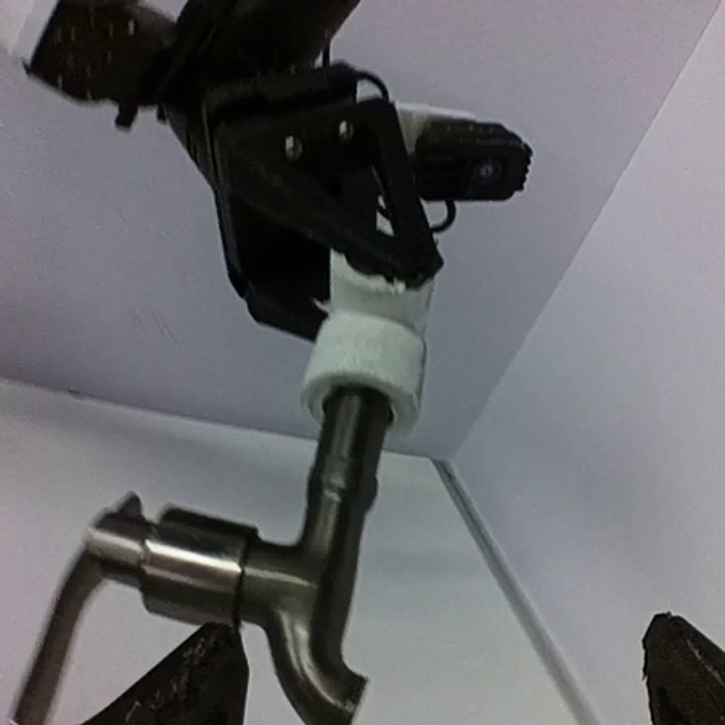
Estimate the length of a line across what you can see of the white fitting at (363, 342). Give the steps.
Physical size ≈ 3.4 cm
Endpoints: (318, 336), (425, 352)
Size in the image = sqrt((425 - 318)^2 + (352 - 336)^2) = 108 px
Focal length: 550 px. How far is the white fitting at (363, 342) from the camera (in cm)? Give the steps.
Distance from the camera = focal length * physical size / size in the image = 550 * 3.4 / 108 = 17.3 cm
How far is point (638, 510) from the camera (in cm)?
59.1
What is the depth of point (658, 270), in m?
0.639
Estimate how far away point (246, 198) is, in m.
0.174
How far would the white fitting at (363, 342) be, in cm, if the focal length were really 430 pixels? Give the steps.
Distance from the camera = focal length * physical size / size in the image = 430 * 3.4 / 108 = 13.5 cm
